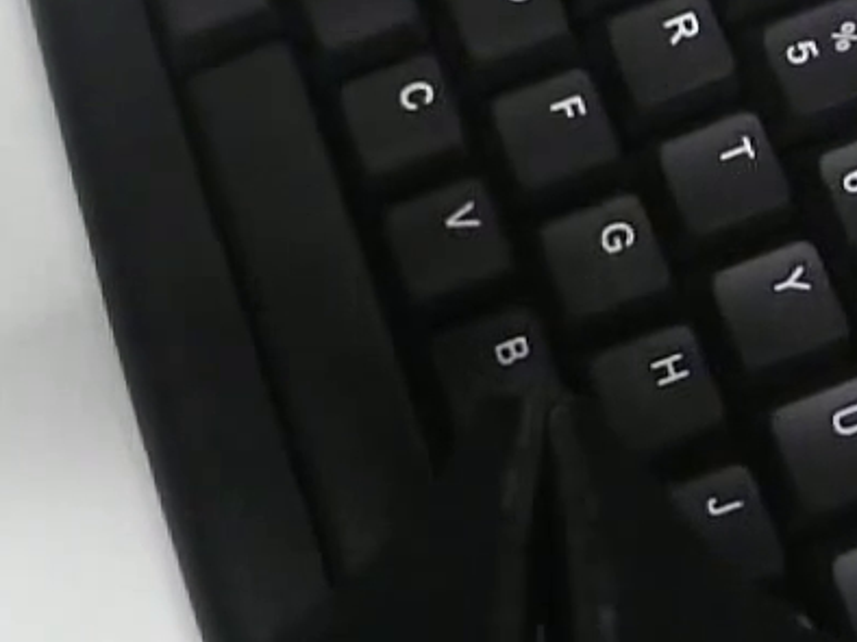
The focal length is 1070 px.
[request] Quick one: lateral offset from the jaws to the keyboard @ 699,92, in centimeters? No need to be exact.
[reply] 2 centimeters right.
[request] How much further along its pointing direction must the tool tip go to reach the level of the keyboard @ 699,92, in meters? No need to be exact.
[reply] 0.04 meters.
